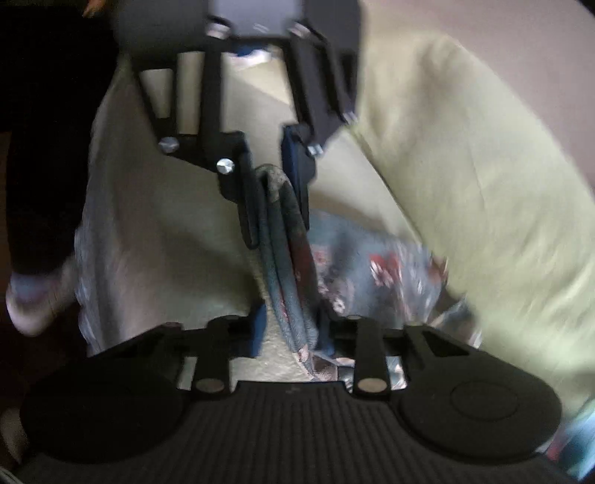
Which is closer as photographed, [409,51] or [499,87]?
[499,87]

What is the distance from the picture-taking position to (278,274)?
14.3 centimetres

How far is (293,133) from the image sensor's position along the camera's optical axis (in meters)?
0.14

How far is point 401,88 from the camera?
24.86 inches

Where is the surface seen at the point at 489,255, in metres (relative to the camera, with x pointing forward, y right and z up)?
(0.459, 0.404, -0.034)

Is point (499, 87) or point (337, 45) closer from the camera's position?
point (337, 45)

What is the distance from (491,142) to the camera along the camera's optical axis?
47.0cm

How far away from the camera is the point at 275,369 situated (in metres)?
0.14

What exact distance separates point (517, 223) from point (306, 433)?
1.984 ft

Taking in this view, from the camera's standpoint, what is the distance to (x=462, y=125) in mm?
514

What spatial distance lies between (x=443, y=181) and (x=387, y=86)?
330mm

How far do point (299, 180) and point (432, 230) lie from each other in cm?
49.9

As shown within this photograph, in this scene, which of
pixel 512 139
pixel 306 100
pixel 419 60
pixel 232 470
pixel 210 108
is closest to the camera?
pixel 232 470

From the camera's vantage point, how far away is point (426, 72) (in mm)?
577

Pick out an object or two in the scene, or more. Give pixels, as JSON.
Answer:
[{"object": "bag", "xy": [376, 276]}]

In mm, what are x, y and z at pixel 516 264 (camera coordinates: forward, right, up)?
(418, 451, -52)

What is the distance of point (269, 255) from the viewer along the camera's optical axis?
14.6 centimetres

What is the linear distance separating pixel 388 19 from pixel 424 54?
0.22m
